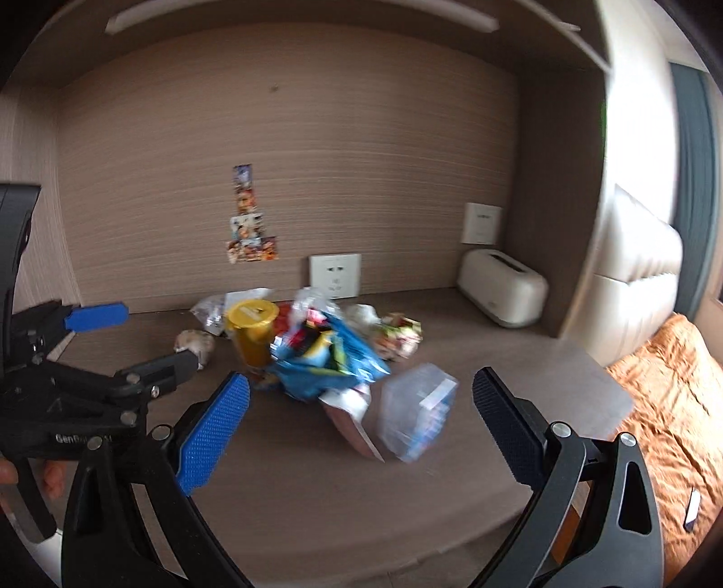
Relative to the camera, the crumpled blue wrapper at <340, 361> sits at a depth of 25.8 cm.
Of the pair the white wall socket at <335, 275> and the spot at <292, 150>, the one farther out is the white wall socket at <335, 275>.
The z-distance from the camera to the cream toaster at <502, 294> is 43.6 cm.
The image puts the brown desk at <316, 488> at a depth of 20.3 cm.
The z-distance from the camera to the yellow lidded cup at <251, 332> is 27.7 cm.
